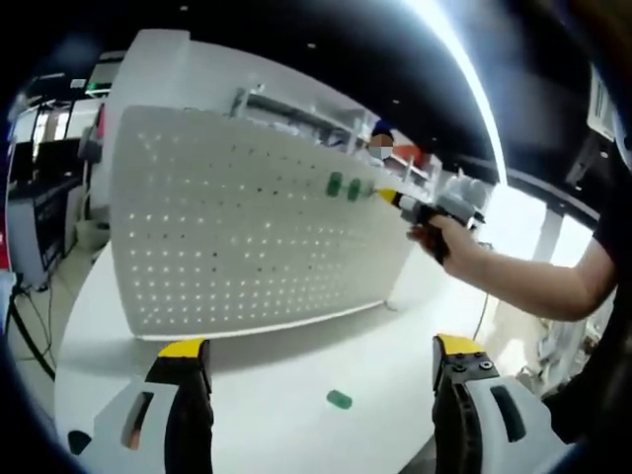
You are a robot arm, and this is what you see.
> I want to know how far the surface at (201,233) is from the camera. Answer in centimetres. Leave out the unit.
25.8
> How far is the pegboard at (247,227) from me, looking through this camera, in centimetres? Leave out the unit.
29.4
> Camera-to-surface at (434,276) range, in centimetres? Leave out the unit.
104.6
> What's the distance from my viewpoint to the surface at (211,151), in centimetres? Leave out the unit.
22.2
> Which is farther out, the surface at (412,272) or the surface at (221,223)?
surface at (412,272)
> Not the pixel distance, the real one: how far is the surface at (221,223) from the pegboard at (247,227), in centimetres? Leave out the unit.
4.0
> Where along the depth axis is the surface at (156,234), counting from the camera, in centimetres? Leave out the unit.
21.8
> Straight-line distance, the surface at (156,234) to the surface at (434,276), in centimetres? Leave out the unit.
121.2
